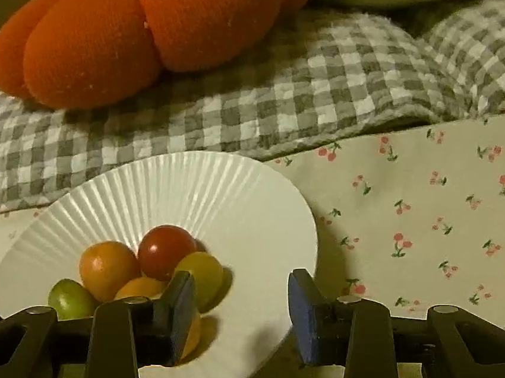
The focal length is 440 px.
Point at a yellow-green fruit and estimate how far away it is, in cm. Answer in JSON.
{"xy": [206, 274], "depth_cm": 23.7}
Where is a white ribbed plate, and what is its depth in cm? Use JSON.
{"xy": [236, 205], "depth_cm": 28.3}
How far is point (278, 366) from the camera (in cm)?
21.1
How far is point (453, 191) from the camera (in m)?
0.272
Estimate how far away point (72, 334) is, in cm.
8.5
